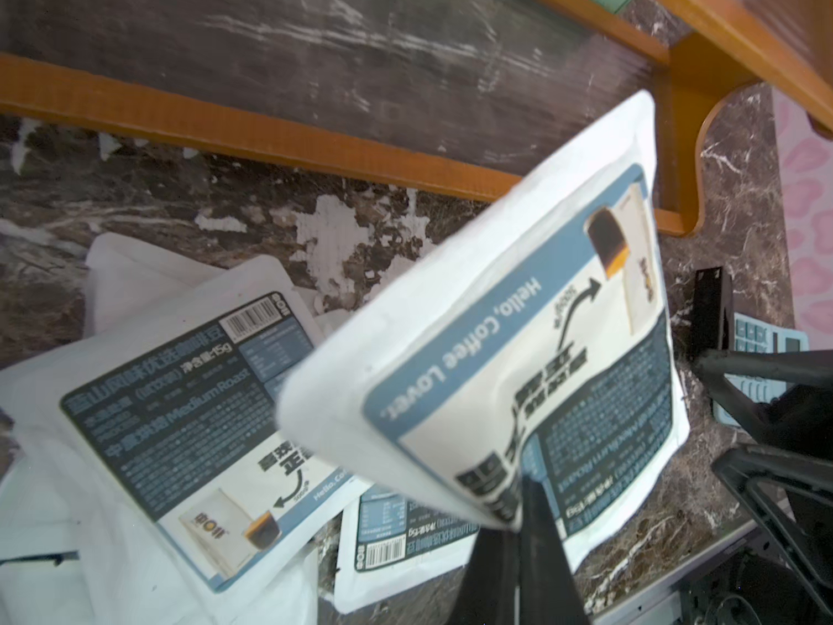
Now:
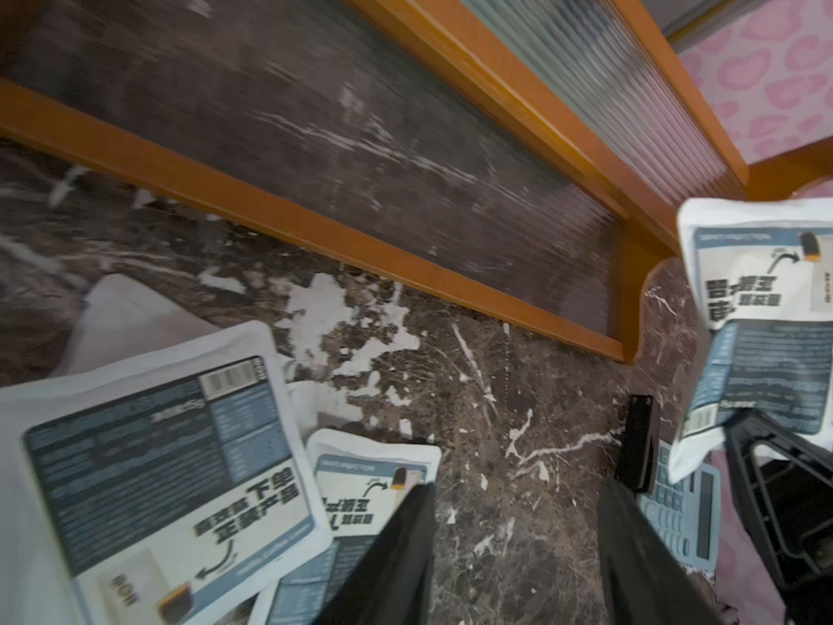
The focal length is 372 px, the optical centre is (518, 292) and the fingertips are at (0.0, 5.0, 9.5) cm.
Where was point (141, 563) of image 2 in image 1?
[217, 501]
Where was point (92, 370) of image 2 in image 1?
[106, 331]
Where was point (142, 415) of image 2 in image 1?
[172, 367]
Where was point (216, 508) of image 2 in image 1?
[275, 443]
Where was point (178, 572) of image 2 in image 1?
[256, 504]
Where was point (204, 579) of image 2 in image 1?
[283, 506]
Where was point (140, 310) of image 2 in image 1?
[144, 266]
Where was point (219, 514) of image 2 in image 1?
[280, 448]
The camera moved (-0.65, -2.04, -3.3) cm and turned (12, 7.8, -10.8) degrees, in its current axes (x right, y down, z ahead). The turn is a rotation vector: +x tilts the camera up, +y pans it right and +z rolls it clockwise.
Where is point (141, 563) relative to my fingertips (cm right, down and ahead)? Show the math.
Match in image 1: (217, 501)
Lens distortion: small
Corrected for the turn = (217, 501) rotated by (-12, -7.8, 10.8) degrees = (6, 574)
Parallax in x = 6 − 141 = -135 px
Pixels from centre = 6 − 518 = -512 px
Depth = (focal length × move right − pixels from centre × move ahead) / parallax = (372 × (-0.65) − (-512) × (-3.3)) / (-135) = (-241.8 − 1689.6) / (-135) = -1931.4 / (-135) = 14.3 cm
Right of the camera ≈ -14.5 cm
Down from the camera ≈ 9.8 cm
Offset = (right, down, depth) − fingertips = (-14.5, 9.8, 14.3) − (0.0, 5.0, 9.5) = (-14.5, 4.8, 4.8) cm
Would the fingertips close on that exact spot? no
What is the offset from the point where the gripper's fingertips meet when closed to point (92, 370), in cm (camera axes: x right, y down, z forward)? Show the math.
Match in image 1: (106, 331)
Lens distortion: small
Corrected for the turn = (106, 331) rotated by (-12, -7.8, 10.8) degrees = (-49, 325)
Parallax in x = -49 − 92 = -141 px
Pixels from centre = -49 − 518 = -567 px
Depth = (focal length × move right − pixels from centre × move ahead) / parallax = (372 × (-0.65) − (-567) × (-3.3)) / (-141) = (-241.8 − 1871.1) / (-141) = -2112.9 / (-141) = 15.0 cm
Right of the camera ≈ -17.3 cm
Down from the camera ≈ 2.9 cm
Offset = (right, down, depth) − fingertips = (-17.3, 2.9, 15.0) − (0.0, 5.0, 9.5) = (-17.3, -2.1, 5.5) cm
Would the fingertips close on that exact spot? no
